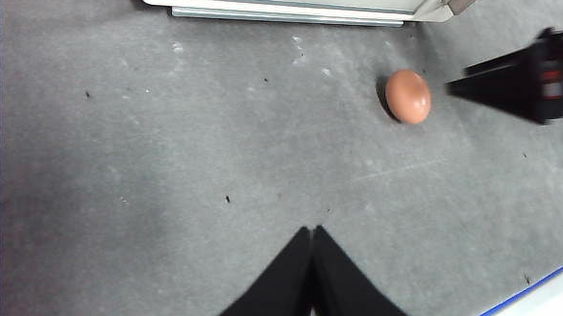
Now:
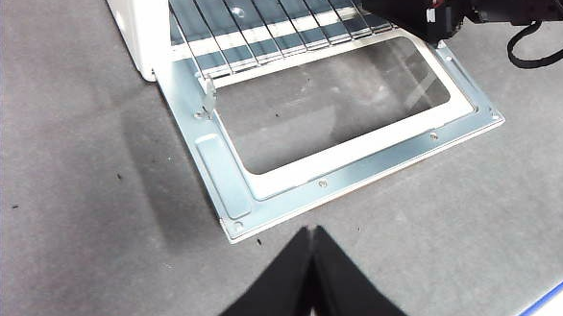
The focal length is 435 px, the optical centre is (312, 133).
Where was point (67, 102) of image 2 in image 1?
[44, 1]
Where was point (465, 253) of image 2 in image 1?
[423, 255]
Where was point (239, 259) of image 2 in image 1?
[204, 212]
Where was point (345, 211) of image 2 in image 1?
[318, 190]
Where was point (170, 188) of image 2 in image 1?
[142, 122]
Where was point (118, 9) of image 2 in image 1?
out of view
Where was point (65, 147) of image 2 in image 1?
[32, 47]
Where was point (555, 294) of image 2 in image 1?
[496, 312]
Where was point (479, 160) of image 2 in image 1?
[447, 173]
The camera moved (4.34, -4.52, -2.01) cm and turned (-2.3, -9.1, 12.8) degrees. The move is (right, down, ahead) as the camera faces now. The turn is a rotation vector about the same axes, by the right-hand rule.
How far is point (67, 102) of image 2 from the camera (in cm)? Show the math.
In image 1: (44, 1)
Lens distortion: small
With the camera's turn undone = (44, 1) rotated by (2.3, 9.1, -12.8) degrees = (107, 45)
Parallax in y = 45 - 102 = -57 px
Pixels from centre = 45 - 133 = -88 px
Depth = (focal length * move down - pixels from centre * move ahead) / parallax = (435 * (-4.52) - (-88) * (-2.01)) / (-57) = (-1966.2 - 176.88) / (-57) = -2143.08 / (-57) = 37.6 cm
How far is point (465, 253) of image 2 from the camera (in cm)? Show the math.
In image 1: (423, 255)
Lens distortion: small
With the camera's turn undone = (423, 255) rotated by (2.3, 9.1, -12.8) degrees = (523, 206)
Parallax in x = 523 - 465 = 58 px
Pixels from centre = 523 - 312 = 211 px
Depth = (focal length * move right - pixels from centre * move ahead) / parallax = (435 * 4.34 - 211 * (-2.01)) / 58 = (1887.9 - (-424.11)) / 58 = 2312.01 / 58 = 39.9 cm
